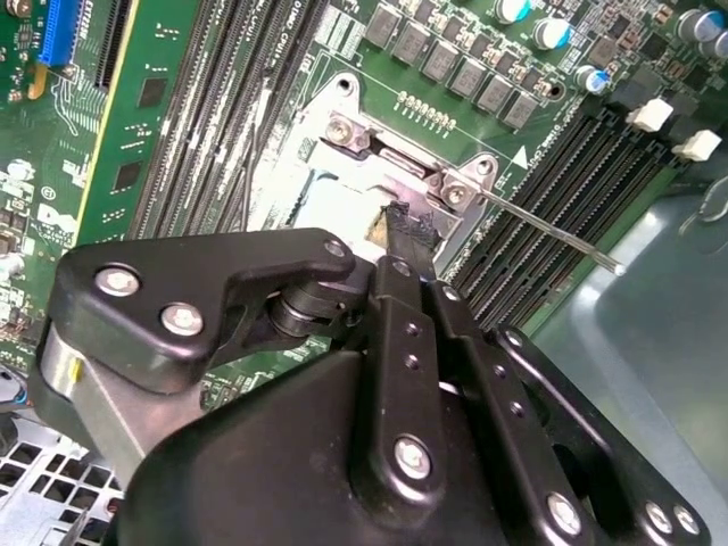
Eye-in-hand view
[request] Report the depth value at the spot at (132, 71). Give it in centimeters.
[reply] 12.2
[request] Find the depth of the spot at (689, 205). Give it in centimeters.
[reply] 15.6
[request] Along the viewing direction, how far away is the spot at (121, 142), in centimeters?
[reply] 13.5
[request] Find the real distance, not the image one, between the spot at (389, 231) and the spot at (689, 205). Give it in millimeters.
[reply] 106
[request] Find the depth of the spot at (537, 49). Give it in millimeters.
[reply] 141
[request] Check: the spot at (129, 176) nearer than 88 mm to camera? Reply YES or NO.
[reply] NO
